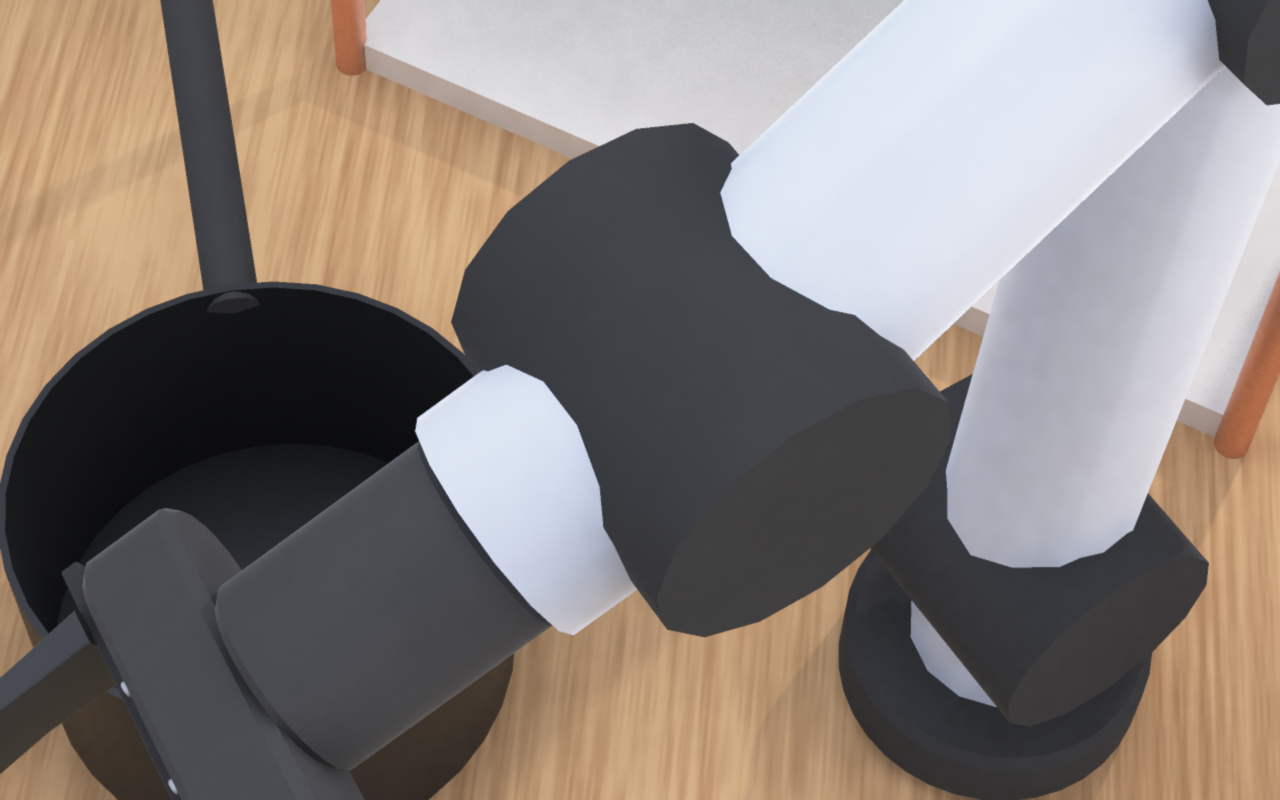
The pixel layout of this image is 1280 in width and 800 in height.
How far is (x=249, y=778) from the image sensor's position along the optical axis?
0.722 meters

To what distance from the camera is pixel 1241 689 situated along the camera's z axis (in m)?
1.130

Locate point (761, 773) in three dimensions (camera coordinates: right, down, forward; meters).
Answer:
(0.050, 0.152, 1.100)

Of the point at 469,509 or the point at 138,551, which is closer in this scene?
the point at 469,509

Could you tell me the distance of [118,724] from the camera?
3.292ft

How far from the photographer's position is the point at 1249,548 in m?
1.168

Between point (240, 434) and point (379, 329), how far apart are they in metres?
0.106

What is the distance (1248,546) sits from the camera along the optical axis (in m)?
1.169

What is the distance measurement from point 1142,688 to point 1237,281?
8.98 inches

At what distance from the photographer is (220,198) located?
1100mm

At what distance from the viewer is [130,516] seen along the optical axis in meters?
1.152

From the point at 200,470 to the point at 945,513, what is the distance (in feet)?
1.119

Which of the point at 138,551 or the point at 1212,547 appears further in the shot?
the point at 1212,547

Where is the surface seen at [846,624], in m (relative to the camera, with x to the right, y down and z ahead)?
(0.085, 0.092, 1.104)

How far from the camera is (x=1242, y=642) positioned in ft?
3.747

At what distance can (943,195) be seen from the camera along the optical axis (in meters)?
0.709

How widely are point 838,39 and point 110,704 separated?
1.677ft

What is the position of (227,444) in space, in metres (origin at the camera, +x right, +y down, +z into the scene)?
(-0.179, 0.019, 1.167)

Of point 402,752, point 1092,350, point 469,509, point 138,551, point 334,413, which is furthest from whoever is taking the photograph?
point 334,413

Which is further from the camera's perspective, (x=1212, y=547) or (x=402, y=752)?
(x=1212, y=547)

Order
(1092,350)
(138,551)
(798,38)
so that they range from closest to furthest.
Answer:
(138,551)
(1092,350)
(798,38)

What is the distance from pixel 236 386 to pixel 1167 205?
461 mm

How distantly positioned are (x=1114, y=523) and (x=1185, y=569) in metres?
0.053
